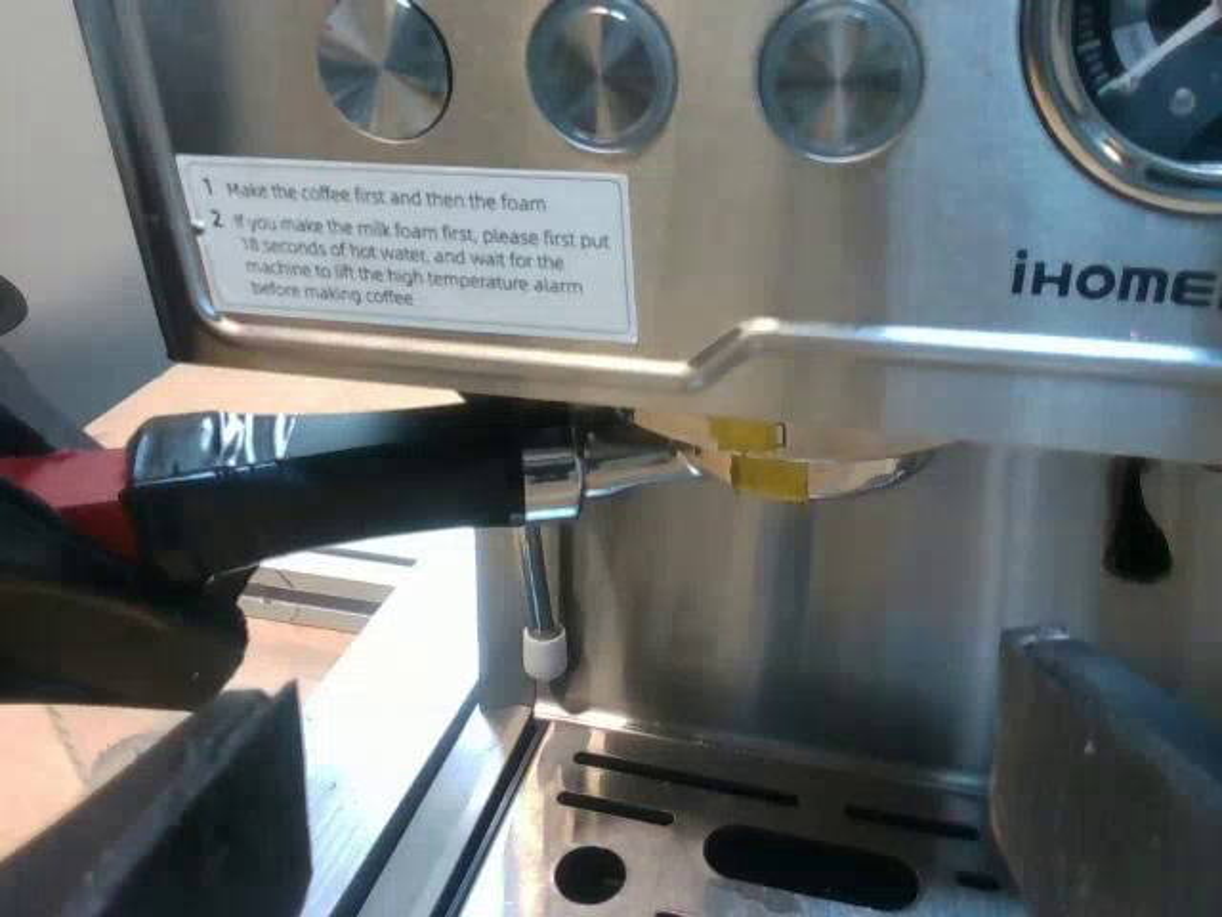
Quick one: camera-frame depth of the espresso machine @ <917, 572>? The camera is 31 cm from the espresso machine @ <917, 572>.
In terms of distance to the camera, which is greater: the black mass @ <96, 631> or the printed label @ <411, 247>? The black mass is further away.
